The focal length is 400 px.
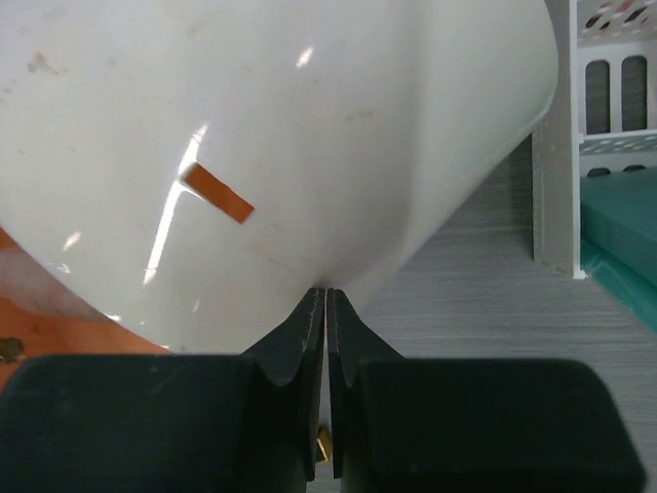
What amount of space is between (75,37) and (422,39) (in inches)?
4.24

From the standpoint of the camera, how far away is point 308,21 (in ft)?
0.388

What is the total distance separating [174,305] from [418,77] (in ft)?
0.371

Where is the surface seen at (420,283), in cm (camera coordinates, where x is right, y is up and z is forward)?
(7.8, -3.3, 34.7)

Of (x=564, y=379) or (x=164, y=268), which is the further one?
(x=164, y=268)

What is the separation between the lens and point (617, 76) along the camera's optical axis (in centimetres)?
29.9

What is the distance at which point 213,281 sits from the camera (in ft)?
0.452

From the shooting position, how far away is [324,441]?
363 millimetres

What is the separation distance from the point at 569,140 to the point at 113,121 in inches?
9.50

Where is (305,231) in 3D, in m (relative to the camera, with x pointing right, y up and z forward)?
(-0.009, 0.005, 0.142)

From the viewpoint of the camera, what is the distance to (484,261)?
1.094 feet

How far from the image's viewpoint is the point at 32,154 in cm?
12.3

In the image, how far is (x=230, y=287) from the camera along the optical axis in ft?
0.462

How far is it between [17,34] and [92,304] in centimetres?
8.6

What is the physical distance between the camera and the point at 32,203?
4.89 inches

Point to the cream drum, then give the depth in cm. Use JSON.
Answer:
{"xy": [308, 134], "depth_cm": 13.1}

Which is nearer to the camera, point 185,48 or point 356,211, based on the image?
point 185,48
